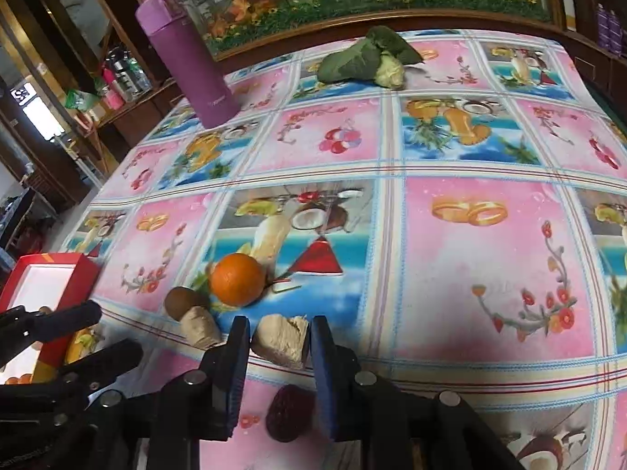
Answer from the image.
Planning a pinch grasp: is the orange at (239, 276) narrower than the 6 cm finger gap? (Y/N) Y.
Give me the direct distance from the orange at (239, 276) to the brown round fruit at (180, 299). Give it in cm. My estimate is 4.4 cm.
